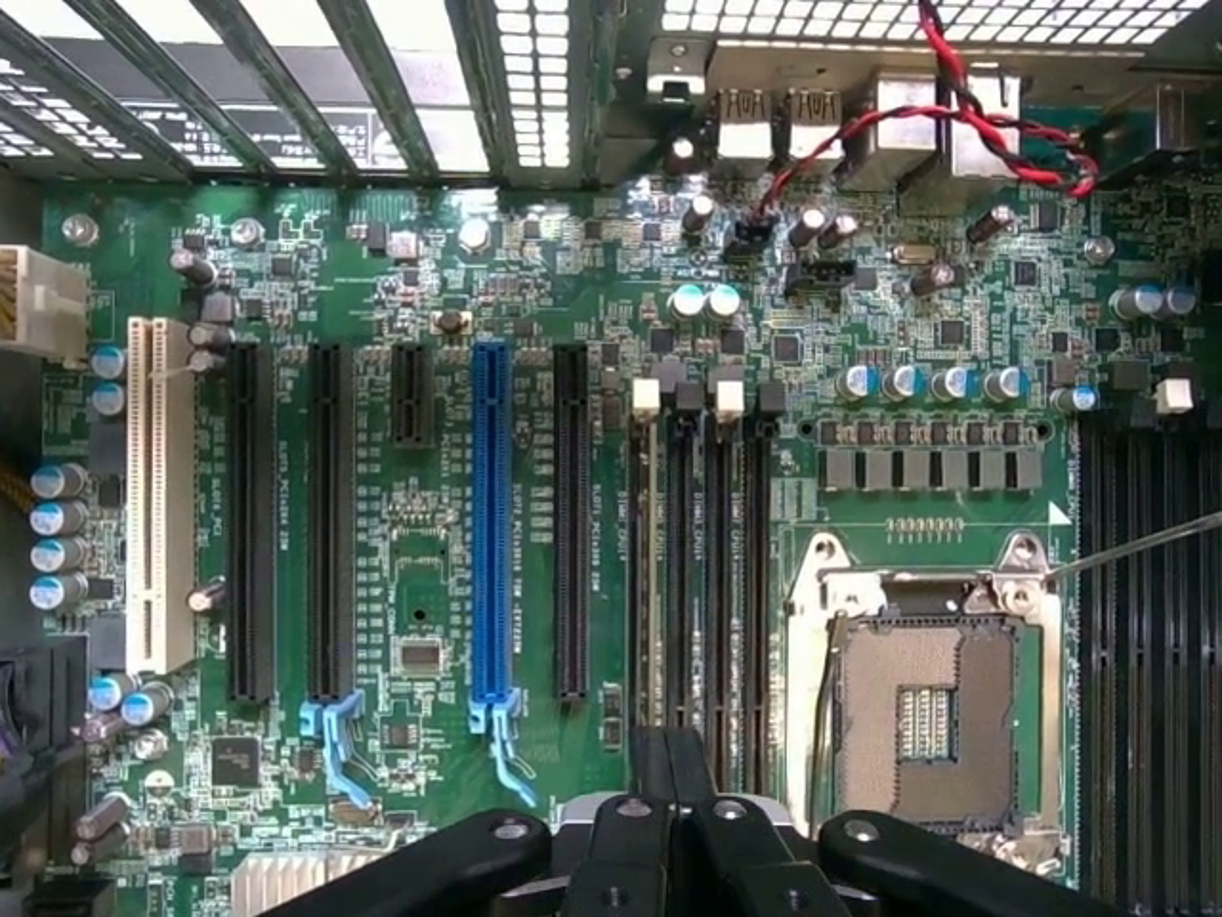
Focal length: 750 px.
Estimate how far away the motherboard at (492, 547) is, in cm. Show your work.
True span ≈ 27.0 cm
Endpoints: (44, 552), (1077, 542)
Apparent span = √((1077 − 44)² + (552 − 542)²) = 1033 px
Depth = focal length × true span ÷ apparent span = 750 × 27.0 ÷ 1033 = 19.6 cm
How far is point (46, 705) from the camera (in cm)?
17.8
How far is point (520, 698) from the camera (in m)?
0.20
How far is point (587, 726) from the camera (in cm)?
19.9
